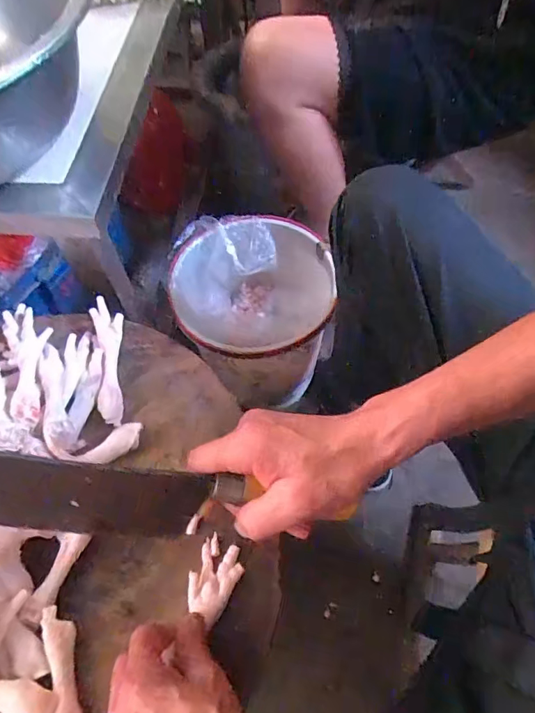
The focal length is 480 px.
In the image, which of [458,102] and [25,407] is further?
[458,102]

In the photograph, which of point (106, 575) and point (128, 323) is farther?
point (128, 323)

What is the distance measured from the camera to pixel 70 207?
0.40 meters

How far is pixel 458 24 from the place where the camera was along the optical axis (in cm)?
65.2

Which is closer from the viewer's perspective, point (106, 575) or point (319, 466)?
point (319, 466)

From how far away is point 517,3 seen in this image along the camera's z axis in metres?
0.65

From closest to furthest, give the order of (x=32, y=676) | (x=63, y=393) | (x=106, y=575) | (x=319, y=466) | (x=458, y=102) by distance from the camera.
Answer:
(x=319, y=466) < (x=32, y=676) < (x=106, y=575) < (x=63, y=393) < (x=458, y=102)

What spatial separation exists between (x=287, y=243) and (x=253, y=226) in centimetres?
5.8

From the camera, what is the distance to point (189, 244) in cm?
70.8

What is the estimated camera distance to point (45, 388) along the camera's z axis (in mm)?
450

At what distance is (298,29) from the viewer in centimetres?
60.3

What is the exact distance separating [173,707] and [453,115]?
0.92 metres

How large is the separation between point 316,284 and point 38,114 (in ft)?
1.45

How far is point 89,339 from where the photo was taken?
1.622ft

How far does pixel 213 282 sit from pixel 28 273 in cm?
28.9

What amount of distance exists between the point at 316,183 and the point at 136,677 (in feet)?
2.41

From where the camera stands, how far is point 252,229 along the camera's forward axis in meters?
0.72

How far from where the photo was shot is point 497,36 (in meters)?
0.70

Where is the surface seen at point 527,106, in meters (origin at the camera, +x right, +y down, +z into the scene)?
(0.503, -0.485, 0.916)

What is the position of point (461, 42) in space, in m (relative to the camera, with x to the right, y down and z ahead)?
(0.299, -0.484, 0.730)

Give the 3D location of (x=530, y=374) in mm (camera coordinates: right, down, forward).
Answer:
(169, 12, 305)

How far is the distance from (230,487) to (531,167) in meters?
1.11

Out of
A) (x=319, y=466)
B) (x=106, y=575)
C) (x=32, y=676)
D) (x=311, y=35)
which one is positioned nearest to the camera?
(x=319, y=466)
